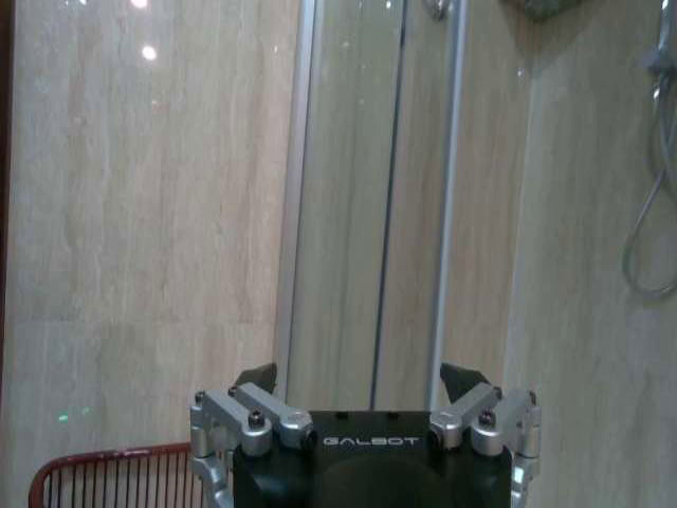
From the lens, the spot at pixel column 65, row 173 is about 634mm away.
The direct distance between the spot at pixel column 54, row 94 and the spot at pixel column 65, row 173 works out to 104mm.
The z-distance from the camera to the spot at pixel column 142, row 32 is 673mm.
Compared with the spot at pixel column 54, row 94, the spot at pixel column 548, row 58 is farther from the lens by 533mm.
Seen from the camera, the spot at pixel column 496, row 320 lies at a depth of 1171mm.
